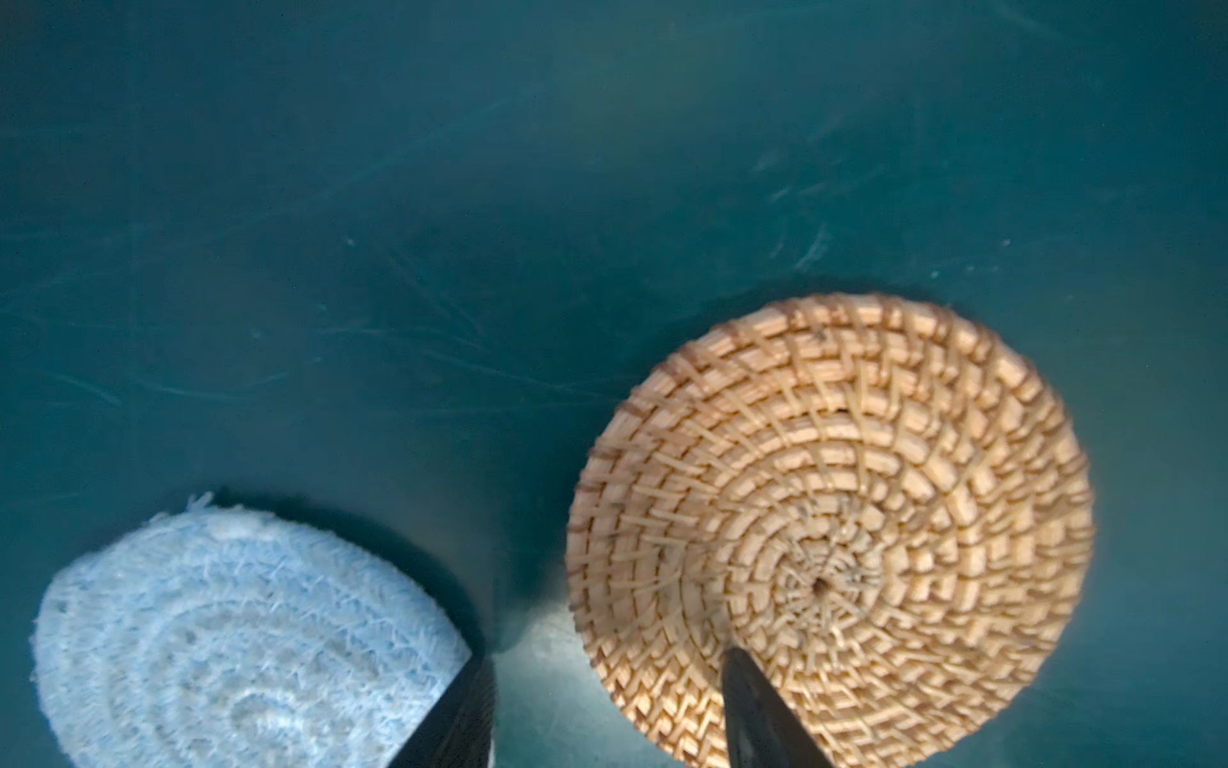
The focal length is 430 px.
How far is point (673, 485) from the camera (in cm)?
8.5
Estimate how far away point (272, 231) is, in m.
0.08
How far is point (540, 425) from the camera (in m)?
0.09
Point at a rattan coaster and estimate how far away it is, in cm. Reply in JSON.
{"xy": [833, 502], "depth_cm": 8.5}
